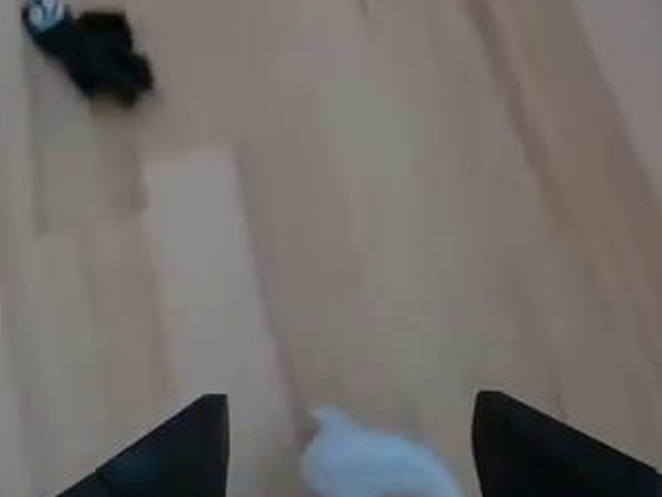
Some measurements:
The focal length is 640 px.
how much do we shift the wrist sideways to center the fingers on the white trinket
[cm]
0.8 cm to the right, more or less.
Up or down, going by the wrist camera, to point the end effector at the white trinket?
In the picture, down.
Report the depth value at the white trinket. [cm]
Its depth is about 12.7 cm.
